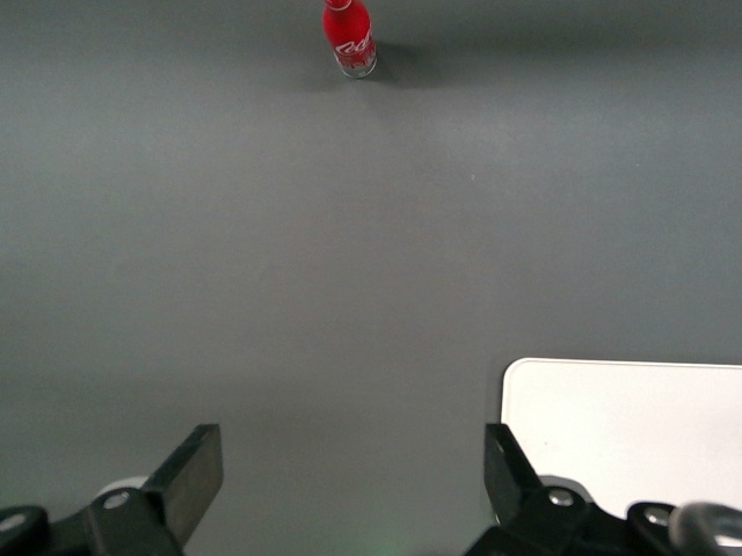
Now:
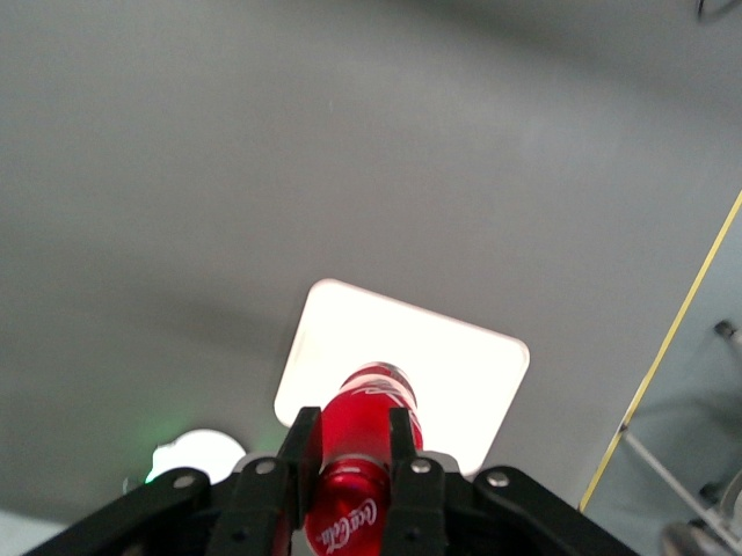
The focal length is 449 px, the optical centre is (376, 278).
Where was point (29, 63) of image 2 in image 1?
[176, 232]
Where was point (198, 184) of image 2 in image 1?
[358, 298]
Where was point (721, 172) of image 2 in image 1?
out of view
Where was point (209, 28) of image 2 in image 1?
[334, 144]
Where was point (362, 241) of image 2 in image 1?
[543, 306]
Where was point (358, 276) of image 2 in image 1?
[550, 344]
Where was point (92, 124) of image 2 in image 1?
[242, 271]
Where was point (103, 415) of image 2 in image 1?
out of view
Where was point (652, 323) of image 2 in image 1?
out of view
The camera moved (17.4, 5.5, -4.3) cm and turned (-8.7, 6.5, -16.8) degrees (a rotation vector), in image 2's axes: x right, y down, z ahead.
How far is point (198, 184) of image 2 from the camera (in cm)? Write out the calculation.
Match in image 1: (358, 298)
Lens distortion: small
Without the rotation = (358, 298) rotated by (8.7, -6.5, 16.8) degrees = (312, 217)
Disparity in x = 312 − 198 = 114 px
Pixels from centre = 312 − 376 = -64 px
Depth = (focal length × move right − pixels from centre × move ahead) ÷ disparity = (449 × 17.4 − (-64) × (-4.3)) ÷ 114 = (7812.6 − 275.2) ÷ 114 = 7537.4 ÷ 114 = 66.1 cm
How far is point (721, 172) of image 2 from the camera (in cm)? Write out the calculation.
Match in image 1: out of view, so can't triangulate
Estimated depth ≈ 66.8 cm
